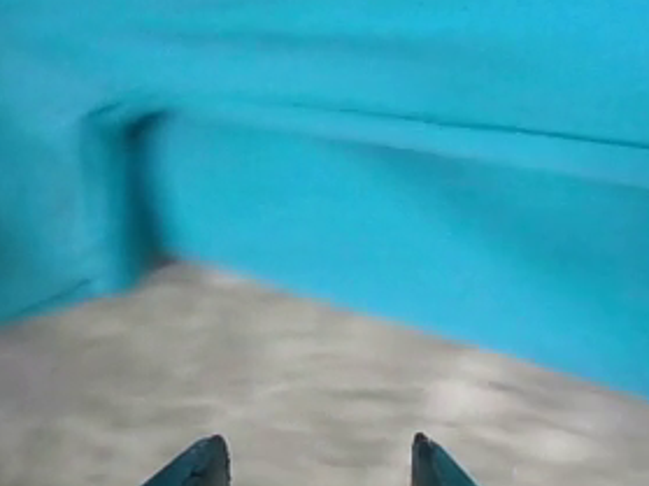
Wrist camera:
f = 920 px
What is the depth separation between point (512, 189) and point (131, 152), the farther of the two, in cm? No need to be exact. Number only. 5
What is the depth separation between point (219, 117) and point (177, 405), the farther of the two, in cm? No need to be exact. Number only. 5
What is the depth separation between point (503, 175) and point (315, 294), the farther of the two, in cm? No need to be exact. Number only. 4
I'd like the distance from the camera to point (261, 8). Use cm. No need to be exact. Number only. 22
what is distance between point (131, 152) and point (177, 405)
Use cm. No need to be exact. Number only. 8
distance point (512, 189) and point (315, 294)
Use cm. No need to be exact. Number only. 6
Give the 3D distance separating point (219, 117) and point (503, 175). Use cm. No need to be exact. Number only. 8
